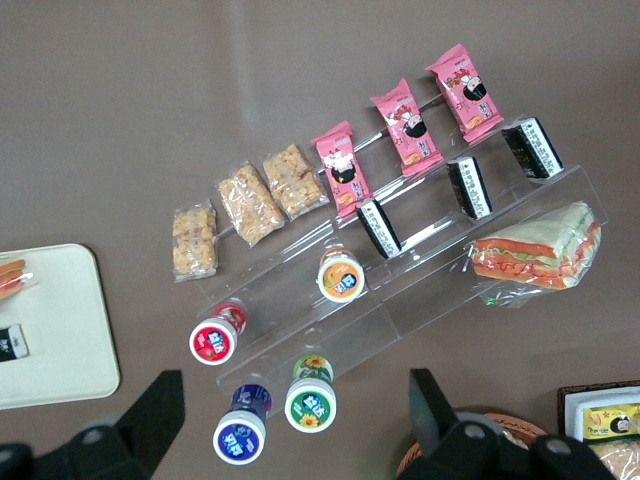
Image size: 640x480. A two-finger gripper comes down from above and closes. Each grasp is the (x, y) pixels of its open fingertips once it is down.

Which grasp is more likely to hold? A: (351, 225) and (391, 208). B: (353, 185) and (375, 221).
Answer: A

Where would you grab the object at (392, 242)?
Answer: [[359, 236], [394, 217]]

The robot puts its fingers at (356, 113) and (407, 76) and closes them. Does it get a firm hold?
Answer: No

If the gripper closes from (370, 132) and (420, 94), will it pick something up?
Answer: Yes

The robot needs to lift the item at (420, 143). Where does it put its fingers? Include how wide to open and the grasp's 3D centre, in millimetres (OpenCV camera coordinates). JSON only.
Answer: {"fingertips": [[377, 149], [434, 123]], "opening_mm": 90, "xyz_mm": [118, -151, 560]}

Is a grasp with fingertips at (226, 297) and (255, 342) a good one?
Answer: No

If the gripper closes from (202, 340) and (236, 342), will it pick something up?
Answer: No

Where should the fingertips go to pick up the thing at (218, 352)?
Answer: [[195, 316], [243, 351]]

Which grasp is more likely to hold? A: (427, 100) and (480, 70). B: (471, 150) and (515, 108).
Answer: A

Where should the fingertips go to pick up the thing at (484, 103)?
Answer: [[433, 111], [489, 87]]

